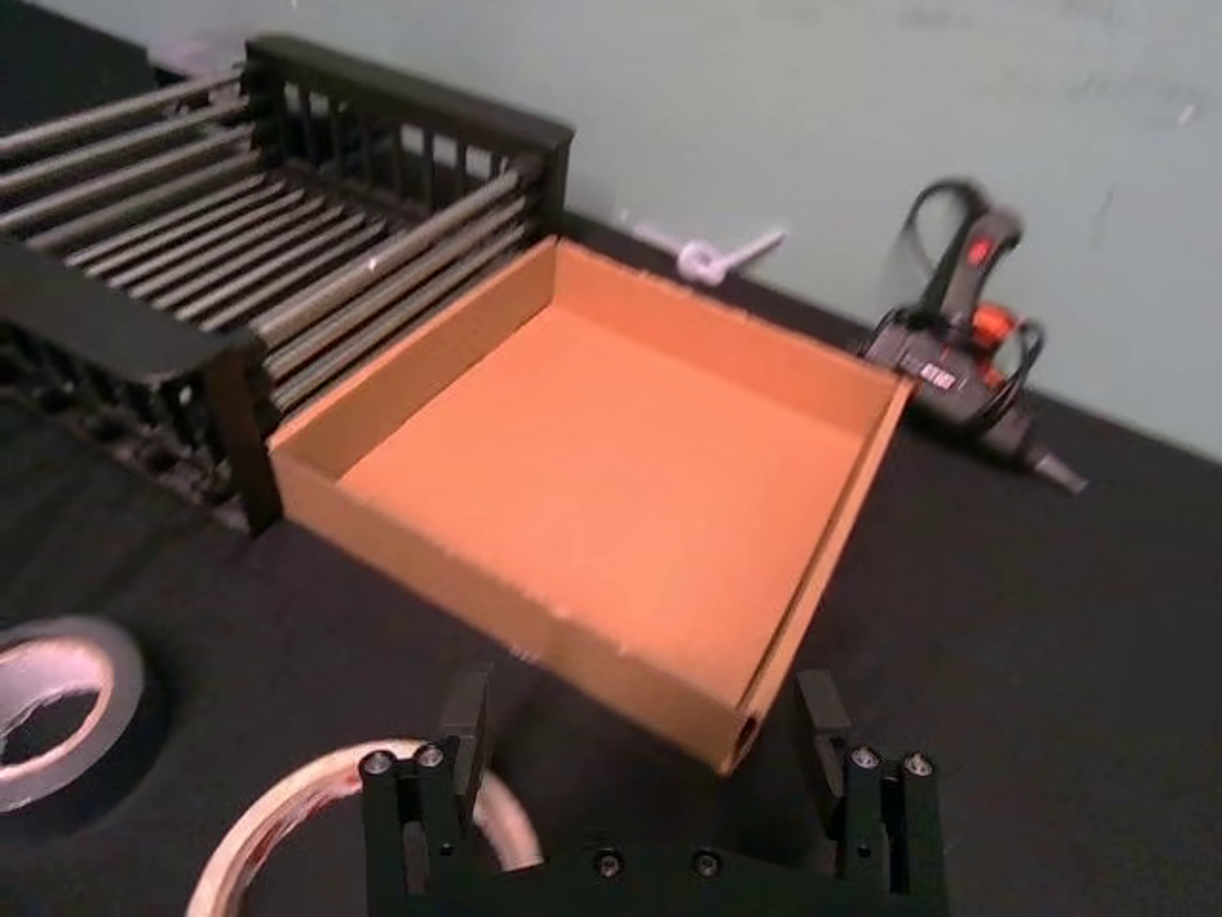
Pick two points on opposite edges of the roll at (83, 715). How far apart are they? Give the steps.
Actual size: about 6.0 cm
Endpoints: (83, 618), (83, 822)
Apparent size = 822 - 618 = 204 px
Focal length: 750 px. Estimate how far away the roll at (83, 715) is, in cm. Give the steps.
Distance = focal length * actual size / apparent size = 750 * 6.0 / 204 = 22.1 cm
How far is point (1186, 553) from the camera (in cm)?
34.7
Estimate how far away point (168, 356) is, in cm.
23.0
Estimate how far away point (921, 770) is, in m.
0.150
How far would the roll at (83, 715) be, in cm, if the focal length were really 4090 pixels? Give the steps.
Distance = focal length * actual size / apparent size = 4090 * 6.0 / 204 = 120.3 cm
